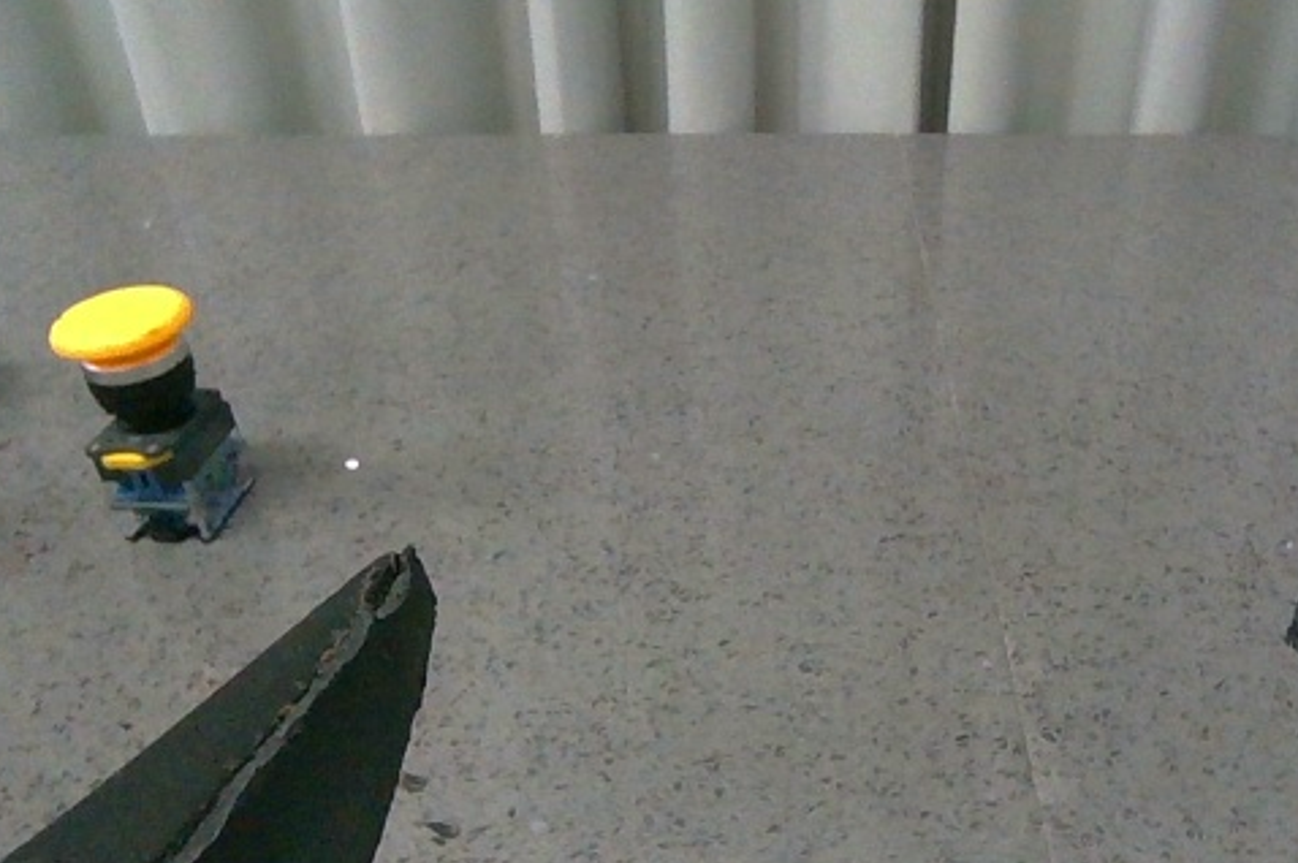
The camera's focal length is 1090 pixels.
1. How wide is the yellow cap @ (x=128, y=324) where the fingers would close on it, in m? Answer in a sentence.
The width across the yellow cap @ (x=128, y=324) works out to 0.04 meters.
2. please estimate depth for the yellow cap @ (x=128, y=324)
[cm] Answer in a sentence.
The distance between the lens and the yellow cap @ (x=128, y=324) is 31 centimeters.
